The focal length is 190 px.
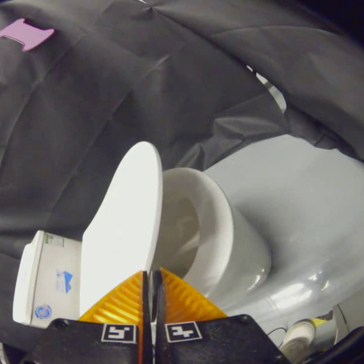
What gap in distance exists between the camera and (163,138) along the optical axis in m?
0.979

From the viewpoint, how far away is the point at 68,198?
36.57 inches

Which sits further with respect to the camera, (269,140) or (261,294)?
(269,140)

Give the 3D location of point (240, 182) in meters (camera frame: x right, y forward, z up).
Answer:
(0.255, 0.800, 0.003)

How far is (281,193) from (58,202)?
1.104 meters

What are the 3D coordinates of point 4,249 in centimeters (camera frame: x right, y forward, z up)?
(-122.0, 79.6, -52.7)

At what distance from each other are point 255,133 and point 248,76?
29.7 centimetres

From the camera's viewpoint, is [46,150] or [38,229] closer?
[46,150]

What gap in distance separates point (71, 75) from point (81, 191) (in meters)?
0.706

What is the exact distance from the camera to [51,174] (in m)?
0.806

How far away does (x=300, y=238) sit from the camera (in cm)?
48.8

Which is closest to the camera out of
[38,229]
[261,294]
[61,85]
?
[261,294]

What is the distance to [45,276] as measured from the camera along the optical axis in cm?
35.6

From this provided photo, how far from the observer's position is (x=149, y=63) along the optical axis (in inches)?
26.56

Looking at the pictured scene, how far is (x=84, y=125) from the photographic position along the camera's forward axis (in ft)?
2.489

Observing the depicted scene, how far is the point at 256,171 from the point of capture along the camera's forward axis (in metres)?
0.765

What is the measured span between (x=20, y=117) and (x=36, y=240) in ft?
2.066

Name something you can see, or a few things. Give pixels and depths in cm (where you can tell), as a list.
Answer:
- white tank (45,281): 34.6 cm
- glossy pale floor (317,216)
- bowl (216,239)
